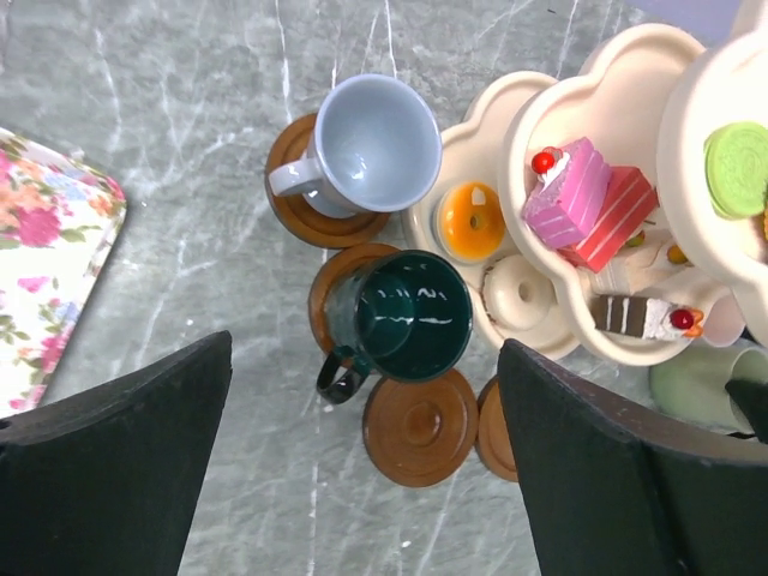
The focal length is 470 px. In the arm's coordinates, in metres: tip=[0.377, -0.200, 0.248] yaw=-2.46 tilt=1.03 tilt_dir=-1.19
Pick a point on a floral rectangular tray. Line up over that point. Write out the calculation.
Floral rectangular tray: at (63, 210)
Where the gripper would land: (245, 334)
Gap right in the image ≈ -0.122 m
Gap up in the image ≈ 0.082 m
Image right, in the arm's axes = (cos(yaw), sin(yaw)) = (cos(-2.46), sin(-2.46)) = (-0.777, -0.630)
Image up, in the arm's axes = (-sin(yaw), cos(yaw)) = (0.630, -0.777)
Move = gap right × image right + gap up × image up = -0.122 × (-0.777, -0.630) + 0.082 × (0.630, -0.777) = (0.146, 0.013) m
New position = tip + move = (0.377, -0.200) + (0.146, 0.013) = (0.523, -0.187) m
Distance to move = √(0.146² + 0.013²) = 0.147 m
Lined up before moving (within 0.02 m)? 0.147 ≥ 0.02, so no
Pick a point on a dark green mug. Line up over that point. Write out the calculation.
Dark green mug: at (399, 312)
Where the gripper would land: (245, 334)
Gap right in the image ≈ 0.120 m
Gap up in the image ≈ 0.020 m
Image right, in the arm's axes = (cos(yaw), sin(yaw)) = (cos(-2.46), sin(-2.46)) = (-0.777, -0.630)
Image up, in the arm's axes = (-sin(yaw), cos(yaw)) = (0.630, -0.777)
Move = gap right × image right + gap up × image up = 0.120 × (-0.777, -0.630) + 0.020 × (0.630, -0.777) = (-0.081, -0.091) m
New position = tip + move = (0.377, -0.200) + (-0.081, -0.091) = (0.296, -0.291) m
Distance to move = √((-0.081)² + (-0.091)²) = 0.122 m
Lined up before moving (within 0.02 m)? 0.122 ≥ 0.02, so no
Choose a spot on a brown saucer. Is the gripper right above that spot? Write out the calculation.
Brown saucer: at (420, 426)
Where the gripper would land: (245, 334)
Gap right in the image ≈ 0.150 m
Gap up in the image ≈ -0.079 m
Image right, in the arm's axes = (cos(yaw), sin(yaw)) = (cos(-2.46), sin(-2.46)) = (-0.777, -0.630)
Image up, in the arm's axes = (-sin(yaw), cos(yaw)) = (0.630, -0.777)
Move = gap right × image right + gap up × image up = 0.150 × (-0.777, -0.630) + (-0.079) × (0.630, -0.777) = (-0.166, -0.033) m
New position = tip + move = (0.377, -0.200) + (-0.166, -0.033) = (0.211, -0.233) m
Distance to move = √((-0.166)² + (-0.033)²) = 0.169 m
Lined up (within 0.02 m)? 0.169 ≥ 0.02, so no
